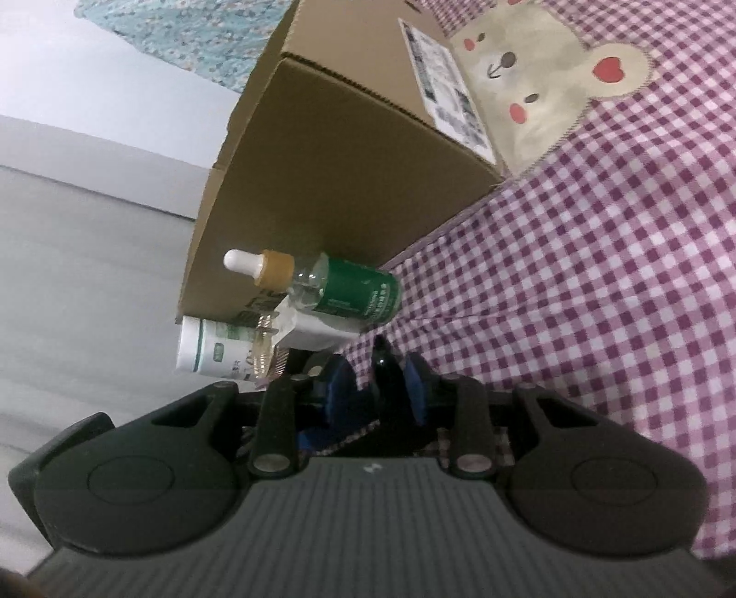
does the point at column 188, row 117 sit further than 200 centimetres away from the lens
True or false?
false
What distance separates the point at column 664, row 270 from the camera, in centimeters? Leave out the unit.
9.5
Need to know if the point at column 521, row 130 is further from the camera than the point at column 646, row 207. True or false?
true
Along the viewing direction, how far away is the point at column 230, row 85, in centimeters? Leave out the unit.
122.2
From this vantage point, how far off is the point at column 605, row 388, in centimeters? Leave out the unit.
10.9
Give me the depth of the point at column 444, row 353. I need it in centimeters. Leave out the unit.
18.3
